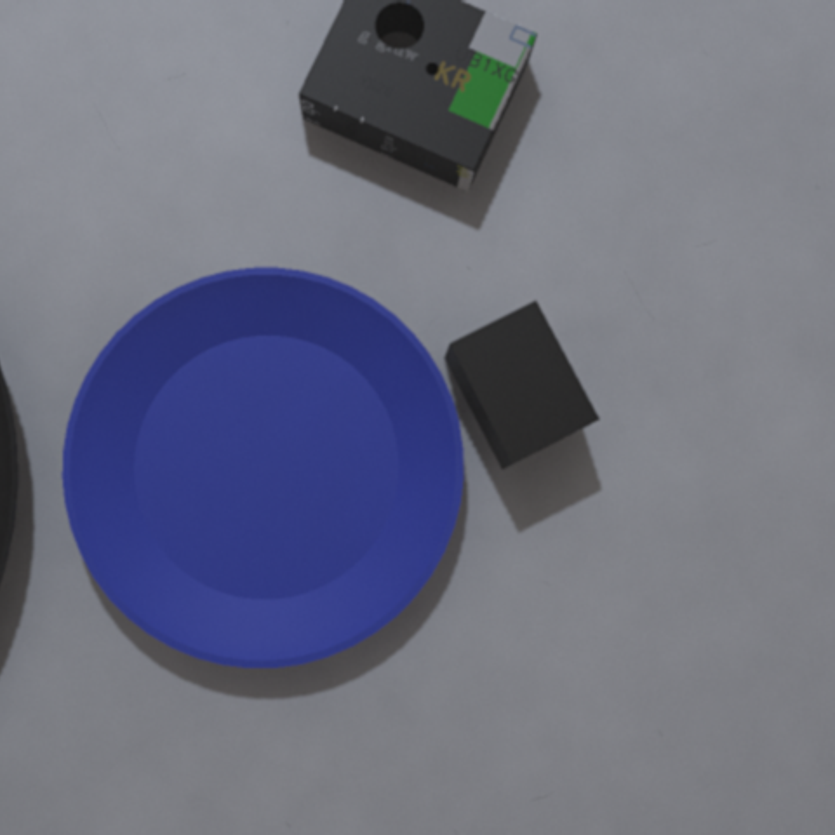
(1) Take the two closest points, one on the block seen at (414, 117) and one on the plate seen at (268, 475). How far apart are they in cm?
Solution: 5.4cm
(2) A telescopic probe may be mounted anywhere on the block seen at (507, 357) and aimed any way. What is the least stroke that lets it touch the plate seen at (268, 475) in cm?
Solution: 0.5cm
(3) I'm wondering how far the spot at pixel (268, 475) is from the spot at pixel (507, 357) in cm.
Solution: 9.4cm
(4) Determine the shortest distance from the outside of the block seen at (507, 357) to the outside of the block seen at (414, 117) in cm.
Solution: 5.1cm
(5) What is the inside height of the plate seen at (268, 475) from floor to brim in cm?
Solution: 1.2cm
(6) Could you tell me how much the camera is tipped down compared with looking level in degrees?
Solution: 83 degrees
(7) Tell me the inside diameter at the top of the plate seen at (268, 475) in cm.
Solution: 13.4cm
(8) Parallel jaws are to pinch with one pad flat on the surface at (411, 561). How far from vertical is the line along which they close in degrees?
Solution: 31 degrees
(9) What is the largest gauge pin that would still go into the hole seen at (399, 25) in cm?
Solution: 1.8cm
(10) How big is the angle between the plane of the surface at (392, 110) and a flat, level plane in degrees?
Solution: 0 degrees
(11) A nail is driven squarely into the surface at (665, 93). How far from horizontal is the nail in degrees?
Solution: 90 degrees
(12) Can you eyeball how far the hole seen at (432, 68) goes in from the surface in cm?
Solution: 0.9cm
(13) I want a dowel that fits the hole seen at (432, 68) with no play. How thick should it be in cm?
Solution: 0.5cm
